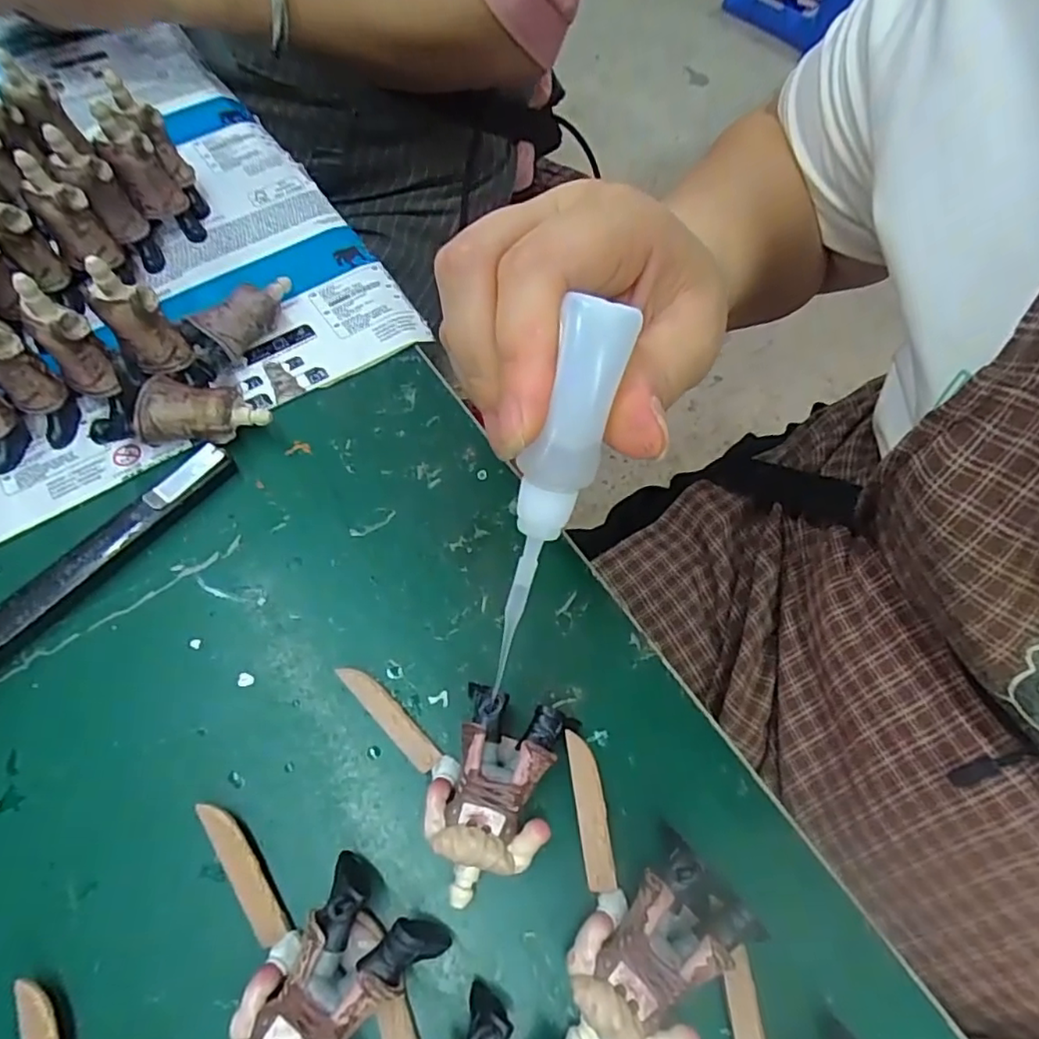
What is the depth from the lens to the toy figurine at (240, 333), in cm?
27.8
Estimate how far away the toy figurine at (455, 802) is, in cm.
19.9
